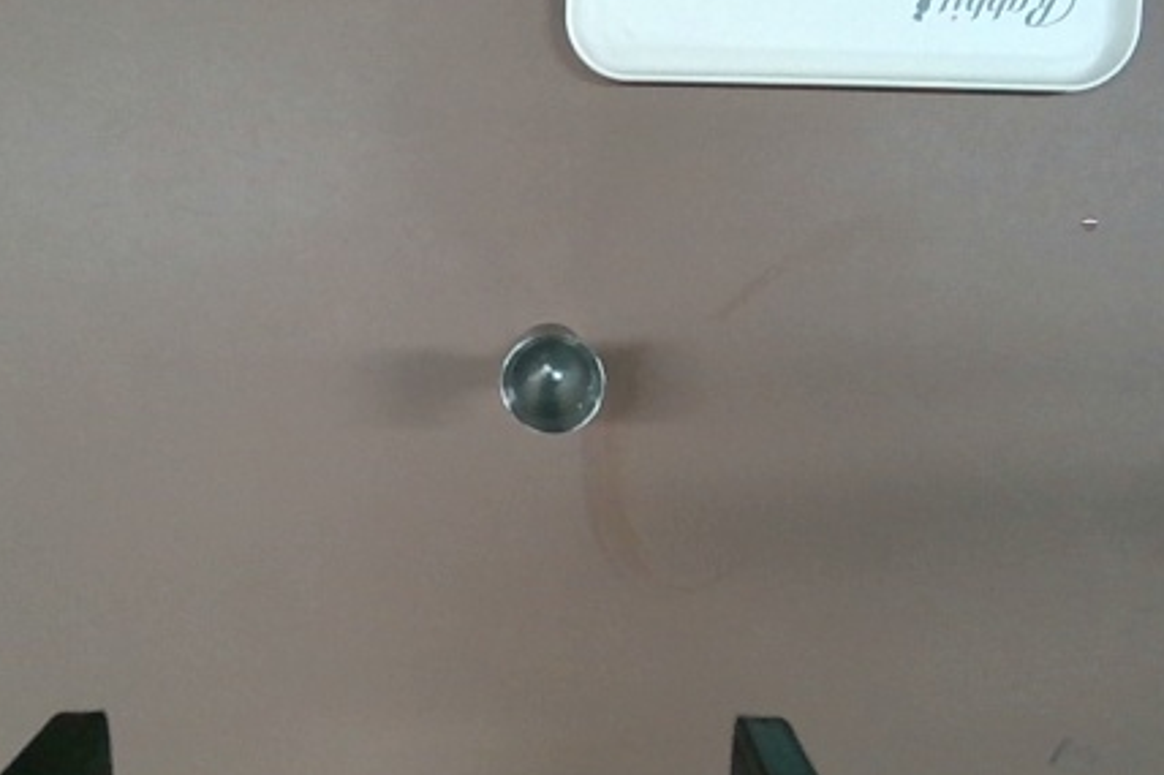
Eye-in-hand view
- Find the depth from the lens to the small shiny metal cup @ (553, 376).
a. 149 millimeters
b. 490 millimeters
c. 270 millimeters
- b.
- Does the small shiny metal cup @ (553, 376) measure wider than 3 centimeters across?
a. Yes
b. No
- a.
